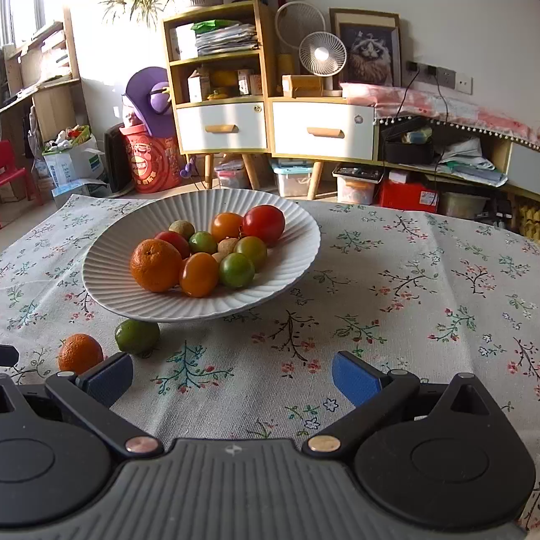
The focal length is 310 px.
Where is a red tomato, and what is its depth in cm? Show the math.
Position in the image: (263, 222)
Opposite edges: (245, 214), (282, 231)
Size in pixels = √((282 - 245)² + (231 - 214)²) = 41 px
Physical size ≈ 3.5 cm
Distance = focal length × physical size / size in pixels = 310 × 3.5 / 41 = 26.5 cm
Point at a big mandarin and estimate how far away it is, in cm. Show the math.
Position in the image: (155, 265)
Opposite edges: (150, 291), (159, 239)
Size in pixels = √((159 - 150)² + (291 - 239)²) = 53 px
Physical size ≈ 4.0 cm
Distance = focal length × physical size / size in pixels = 310 × 4.0 / 53 = 23.4 cm
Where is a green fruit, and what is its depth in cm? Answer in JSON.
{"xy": [134, 336], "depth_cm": 20.6}
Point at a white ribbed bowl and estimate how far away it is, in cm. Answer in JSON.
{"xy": [111, 285], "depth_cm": 23.4}
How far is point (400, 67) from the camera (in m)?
0.850
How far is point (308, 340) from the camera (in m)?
0.206
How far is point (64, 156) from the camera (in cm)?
130.6
